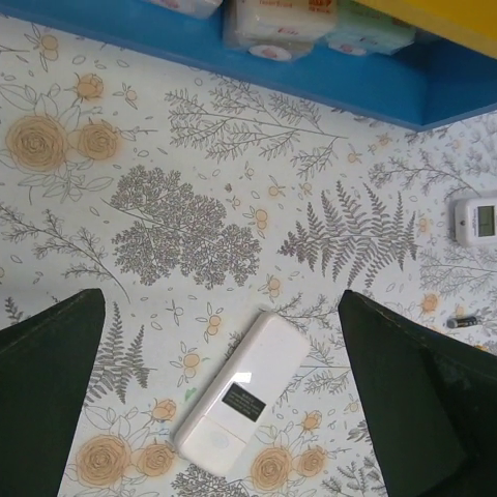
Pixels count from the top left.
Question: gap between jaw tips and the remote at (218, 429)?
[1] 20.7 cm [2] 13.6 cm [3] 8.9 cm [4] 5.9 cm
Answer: 1

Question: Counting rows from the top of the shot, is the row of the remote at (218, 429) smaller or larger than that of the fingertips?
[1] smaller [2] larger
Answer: 2

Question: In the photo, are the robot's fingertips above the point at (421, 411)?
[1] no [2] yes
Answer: 2

